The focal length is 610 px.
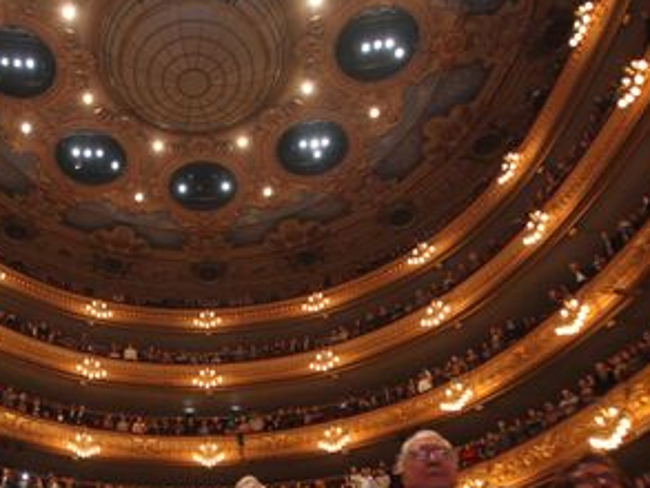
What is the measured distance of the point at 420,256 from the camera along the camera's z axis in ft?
75.8

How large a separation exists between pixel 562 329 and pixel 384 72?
10.2 meters

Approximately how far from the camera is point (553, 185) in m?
17.8

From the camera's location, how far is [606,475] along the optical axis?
2.88 m

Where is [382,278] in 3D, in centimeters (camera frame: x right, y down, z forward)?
(200, 133, 2383)

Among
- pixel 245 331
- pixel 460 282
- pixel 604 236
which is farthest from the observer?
pixel 245 331

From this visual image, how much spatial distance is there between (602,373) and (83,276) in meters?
19.0

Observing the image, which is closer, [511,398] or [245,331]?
[511,398]

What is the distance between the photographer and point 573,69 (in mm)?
18244

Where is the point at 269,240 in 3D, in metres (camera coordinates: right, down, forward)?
(-2.46, -0.12, 26.02)

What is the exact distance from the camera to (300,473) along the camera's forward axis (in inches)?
862

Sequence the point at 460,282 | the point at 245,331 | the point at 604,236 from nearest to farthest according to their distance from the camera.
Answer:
the point at 604,236 → the point at 460,282 → the point at 245,331

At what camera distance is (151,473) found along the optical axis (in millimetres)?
20871

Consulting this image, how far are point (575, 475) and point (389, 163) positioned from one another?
21457mm

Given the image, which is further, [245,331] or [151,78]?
[245,331]

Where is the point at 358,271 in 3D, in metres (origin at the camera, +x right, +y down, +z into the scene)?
(1.16, 1.13, 24.85)

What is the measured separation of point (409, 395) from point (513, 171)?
25.0 feet

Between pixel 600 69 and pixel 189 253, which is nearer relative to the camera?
pixel 600 69

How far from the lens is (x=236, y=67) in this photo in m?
20.9

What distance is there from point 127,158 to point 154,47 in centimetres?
462

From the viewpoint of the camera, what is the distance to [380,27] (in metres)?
20.7

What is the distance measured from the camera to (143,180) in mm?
23277

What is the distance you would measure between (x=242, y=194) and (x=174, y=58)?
6242 mm
